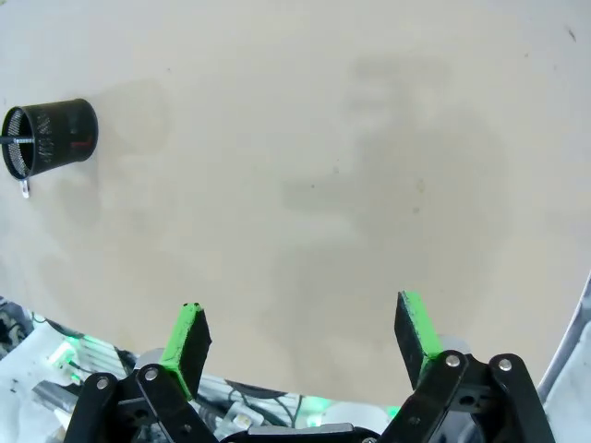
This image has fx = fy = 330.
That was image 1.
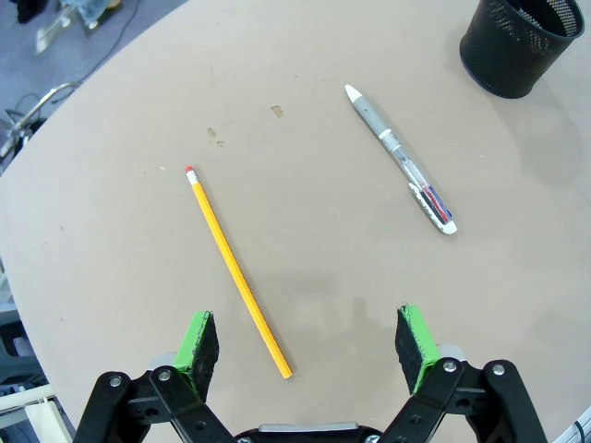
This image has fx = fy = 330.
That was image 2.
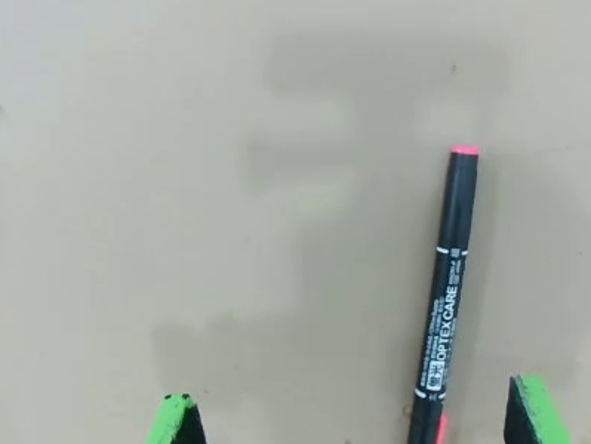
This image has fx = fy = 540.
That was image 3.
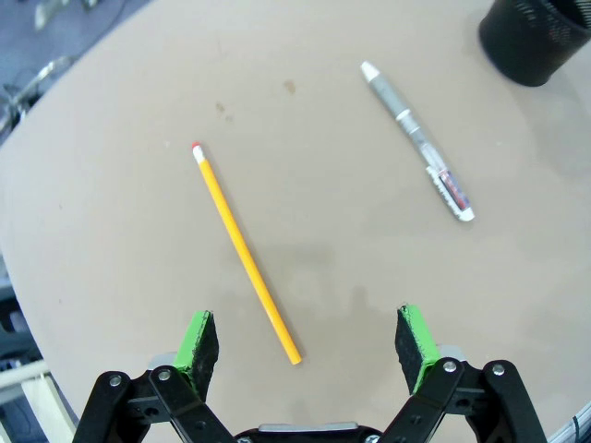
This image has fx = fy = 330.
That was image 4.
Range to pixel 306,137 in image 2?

26.0 cm

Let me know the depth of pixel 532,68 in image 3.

16.1 cm

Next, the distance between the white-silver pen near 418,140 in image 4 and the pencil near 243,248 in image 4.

15.1 cm

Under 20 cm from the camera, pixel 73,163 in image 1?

nope

